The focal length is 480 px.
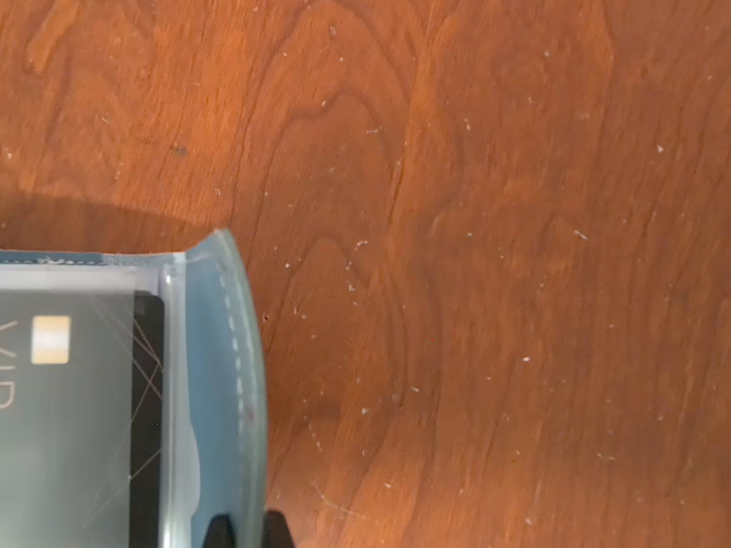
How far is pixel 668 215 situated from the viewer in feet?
0.64

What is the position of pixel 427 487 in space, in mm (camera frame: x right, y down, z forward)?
(18, 63, 163)

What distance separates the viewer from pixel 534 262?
17.8 cm

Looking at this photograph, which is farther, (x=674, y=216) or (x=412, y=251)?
(x=674, y=216)

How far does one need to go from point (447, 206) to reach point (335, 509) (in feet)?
0.32

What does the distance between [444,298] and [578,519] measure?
80 mm

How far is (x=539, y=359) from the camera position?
0.581 feet

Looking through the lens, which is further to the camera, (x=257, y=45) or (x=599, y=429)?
(x=599, y=429)

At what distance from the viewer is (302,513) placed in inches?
5.93

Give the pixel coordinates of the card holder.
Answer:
(228, 331)

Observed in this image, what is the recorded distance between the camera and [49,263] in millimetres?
107

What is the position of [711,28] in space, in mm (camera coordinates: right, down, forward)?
(116, -80, 202)

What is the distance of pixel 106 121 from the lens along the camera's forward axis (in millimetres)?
137

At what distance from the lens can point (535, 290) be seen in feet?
0.58

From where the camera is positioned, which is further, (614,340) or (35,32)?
(614,340)

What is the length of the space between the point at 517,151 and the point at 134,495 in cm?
15.4

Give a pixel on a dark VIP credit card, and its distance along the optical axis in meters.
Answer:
(48, 442), 0.101 meters

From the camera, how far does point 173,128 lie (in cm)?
14.3

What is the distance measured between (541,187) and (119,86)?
142mm
